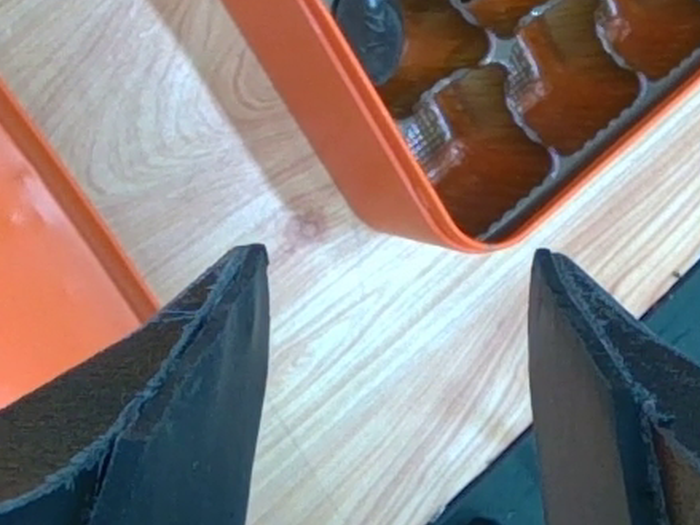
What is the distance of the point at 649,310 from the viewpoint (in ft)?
1.351

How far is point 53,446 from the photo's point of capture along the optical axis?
0.082 meters

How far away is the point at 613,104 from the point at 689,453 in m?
0.270

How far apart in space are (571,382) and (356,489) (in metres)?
0.265

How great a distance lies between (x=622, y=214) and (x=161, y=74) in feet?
0.618

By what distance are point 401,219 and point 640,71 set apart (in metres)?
0.096

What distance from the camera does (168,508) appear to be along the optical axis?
0.283 ft

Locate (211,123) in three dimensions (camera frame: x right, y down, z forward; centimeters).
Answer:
(-4.3, -4.3, 32.2)

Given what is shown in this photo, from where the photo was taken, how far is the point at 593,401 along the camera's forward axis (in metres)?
0.096

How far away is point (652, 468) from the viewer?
0.079 m

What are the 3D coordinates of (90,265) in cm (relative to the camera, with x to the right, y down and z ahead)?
(-7.5, 0.0, 30.9)

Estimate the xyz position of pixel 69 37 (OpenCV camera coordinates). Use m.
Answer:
(-0.081, -0.065, 0.300)

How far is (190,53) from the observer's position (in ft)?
1.034

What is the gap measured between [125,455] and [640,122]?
0.910 feet

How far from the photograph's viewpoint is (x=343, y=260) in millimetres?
348

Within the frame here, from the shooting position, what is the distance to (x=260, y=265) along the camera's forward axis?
0.138m

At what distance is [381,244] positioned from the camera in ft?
1.162

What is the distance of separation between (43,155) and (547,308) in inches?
8.12

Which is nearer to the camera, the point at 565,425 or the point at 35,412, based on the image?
the point at 35,412
